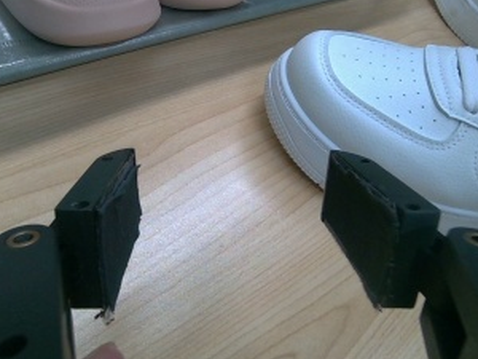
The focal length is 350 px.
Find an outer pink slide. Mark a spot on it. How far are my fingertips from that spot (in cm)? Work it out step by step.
Where the fingertips would meet: at (241, 186), depth ≈ 11.2 cm
Outer pink slide: at (75, 16), depth ≈ 18.8 cm
Ahead = object depth - fingertip depth = 18.8 - 11.2 = 7.6 cm
Right of the fingertips ≈ -8.4 cm
Down from the fingertips ≈ -9.1 cm
Straight-line distance = √(ahead² + right² + down²) = √(7.6² + (-8.4)² + (-9.1)²) = 14.5 cm
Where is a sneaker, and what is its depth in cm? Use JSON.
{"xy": [437, 109], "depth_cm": 17.3}
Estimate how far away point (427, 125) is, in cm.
17.2
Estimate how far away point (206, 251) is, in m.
0.170
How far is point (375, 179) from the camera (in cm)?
8.7
